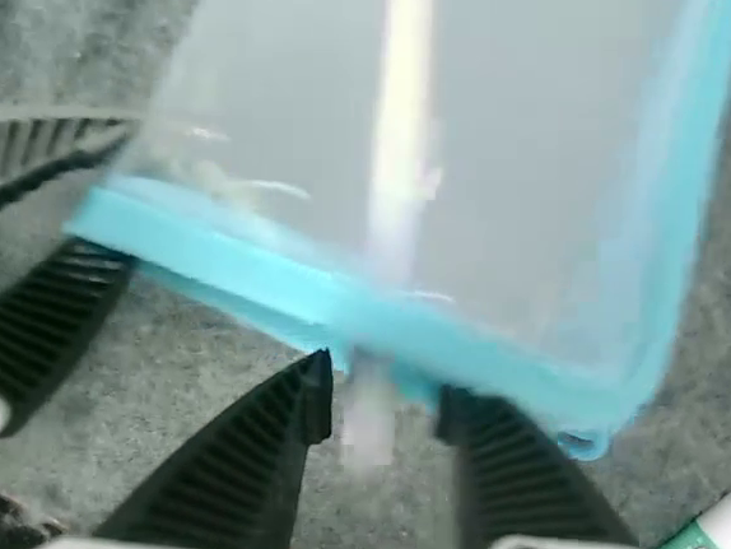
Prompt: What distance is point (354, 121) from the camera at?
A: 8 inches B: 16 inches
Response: A: 8 inches

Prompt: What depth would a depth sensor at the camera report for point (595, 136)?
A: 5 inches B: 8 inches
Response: B: 8 inches

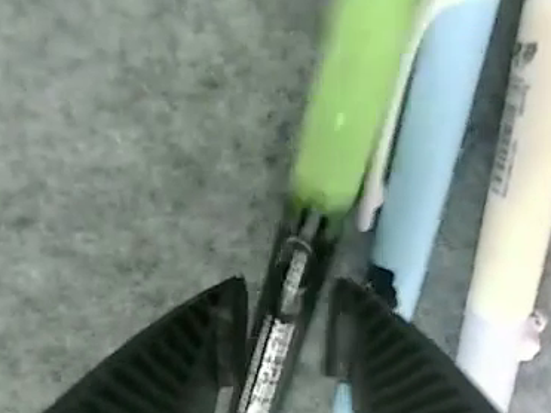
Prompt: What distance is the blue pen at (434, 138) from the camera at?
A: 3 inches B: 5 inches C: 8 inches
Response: B: 5 inches

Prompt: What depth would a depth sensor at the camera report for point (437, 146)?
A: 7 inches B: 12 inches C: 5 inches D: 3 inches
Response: C: 5 inches

